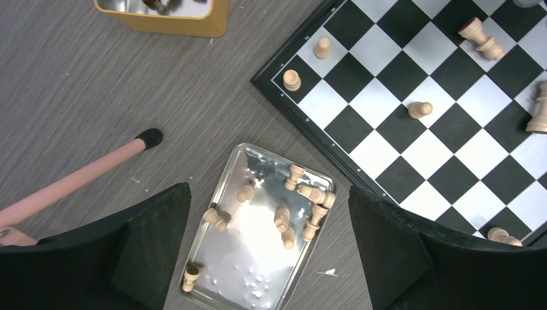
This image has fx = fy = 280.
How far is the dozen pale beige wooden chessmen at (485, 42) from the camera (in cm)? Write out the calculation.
Real size: about 4.4 cm
Opposite edges: (467, 24), (500, 58)
Size in the image = sqrt((500 - 467)^2 + (58 - 24)^2) = 47 px
Distance = focal length * real size / size in the image = 280 * 4.4 / 47 = 26.2 cm
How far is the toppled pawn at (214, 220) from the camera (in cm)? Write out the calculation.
Real size: about 2.9 cm
Opposite edges: (205, 211), (225, 230)
Size in the image = sqrt((225 - 205)^2 + (230 - 211)^2) = 28 px
Distance = focal length * real size / size in the image = 280 * 2.9 / 28 = 29.0 cm
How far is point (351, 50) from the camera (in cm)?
26.8
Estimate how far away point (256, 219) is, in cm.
31.2
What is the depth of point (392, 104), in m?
0.269
